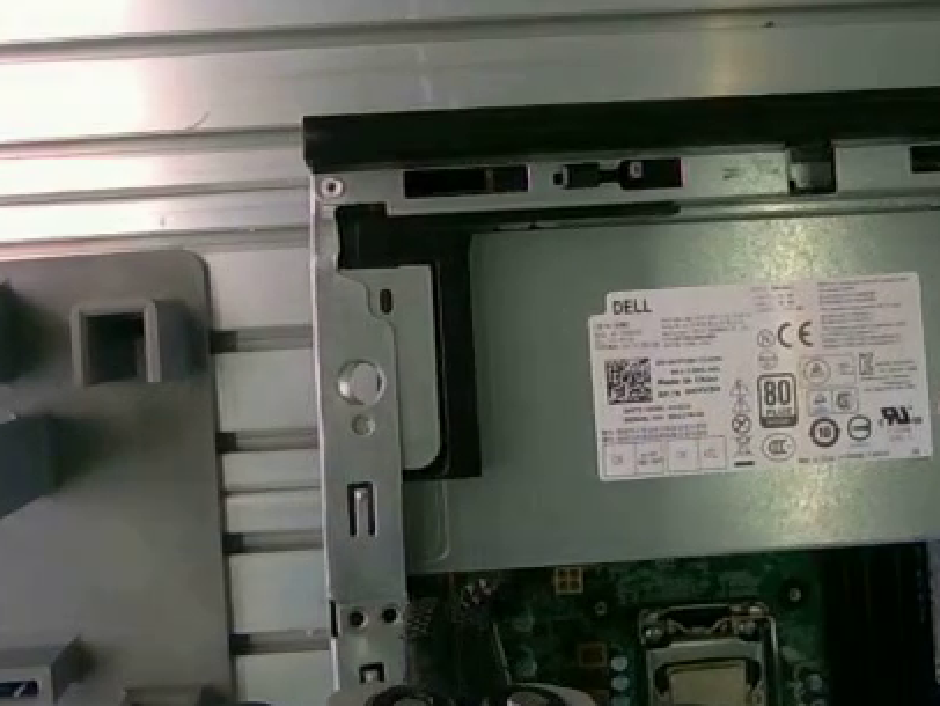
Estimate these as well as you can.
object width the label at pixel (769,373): 4 centimeters.
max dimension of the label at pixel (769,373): 8 centimeters.
